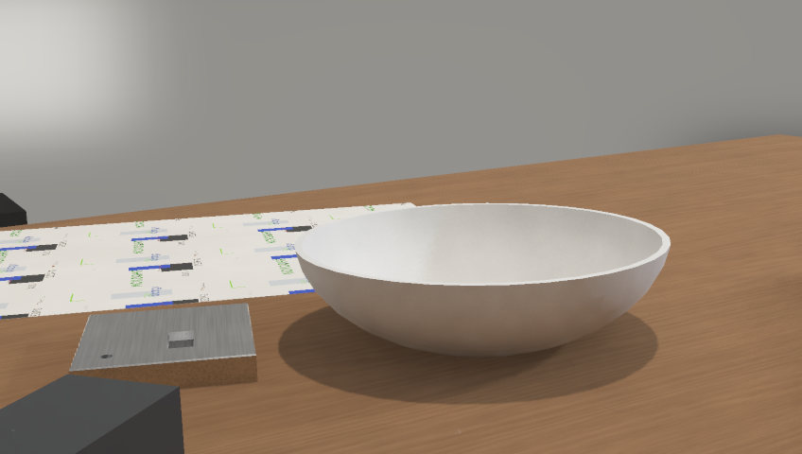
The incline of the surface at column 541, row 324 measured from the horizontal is 51°.
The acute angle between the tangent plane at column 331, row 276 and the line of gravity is 15°.
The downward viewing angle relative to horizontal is 12°.
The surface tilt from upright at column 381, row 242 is 29°.
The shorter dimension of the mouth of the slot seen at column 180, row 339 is 10 millimeters.
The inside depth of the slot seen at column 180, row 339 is 4 millimeters.
